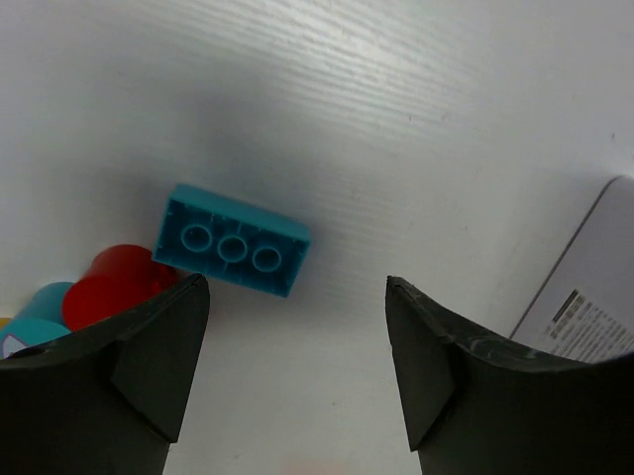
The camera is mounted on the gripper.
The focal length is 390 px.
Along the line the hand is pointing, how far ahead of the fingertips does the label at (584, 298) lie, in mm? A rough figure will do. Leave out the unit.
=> 27
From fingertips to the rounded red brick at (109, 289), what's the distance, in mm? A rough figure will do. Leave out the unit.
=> 81
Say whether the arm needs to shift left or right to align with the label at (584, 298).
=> right
